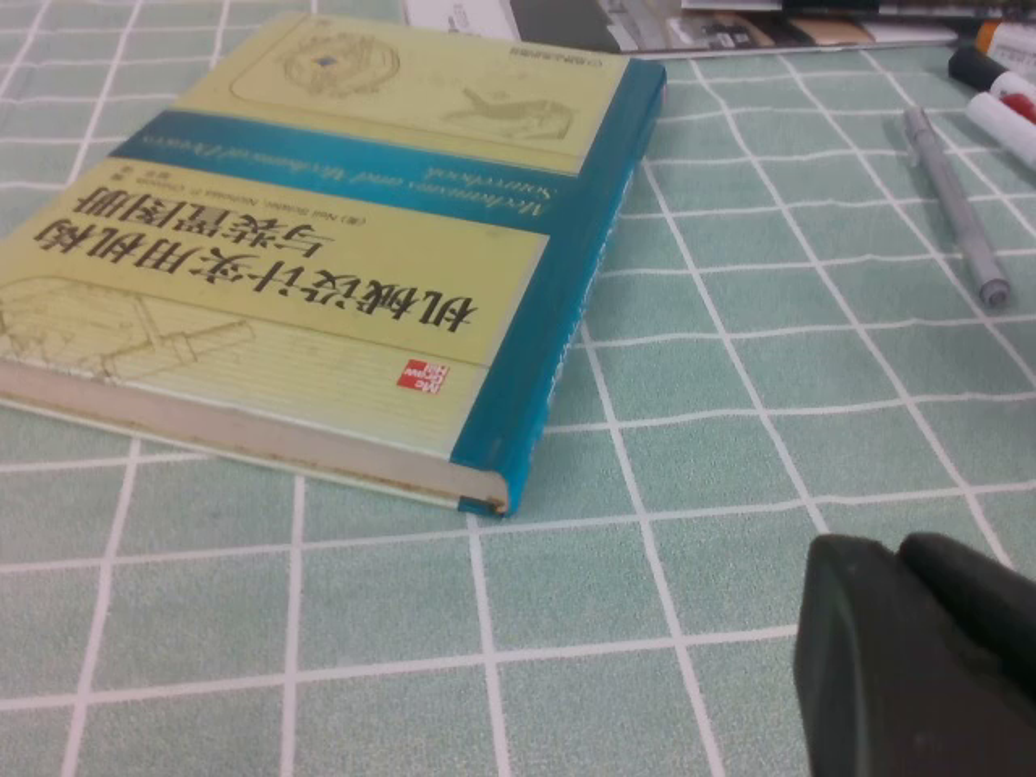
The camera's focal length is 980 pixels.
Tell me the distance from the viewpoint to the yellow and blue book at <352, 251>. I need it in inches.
13.2 in
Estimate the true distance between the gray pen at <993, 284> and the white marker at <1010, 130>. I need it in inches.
4.6 in
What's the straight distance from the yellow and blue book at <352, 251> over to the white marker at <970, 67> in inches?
13.6 in
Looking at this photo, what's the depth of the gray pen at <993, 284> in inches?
14.4 in
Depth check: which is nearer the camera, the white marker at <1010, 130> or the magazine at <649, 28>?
The white marker
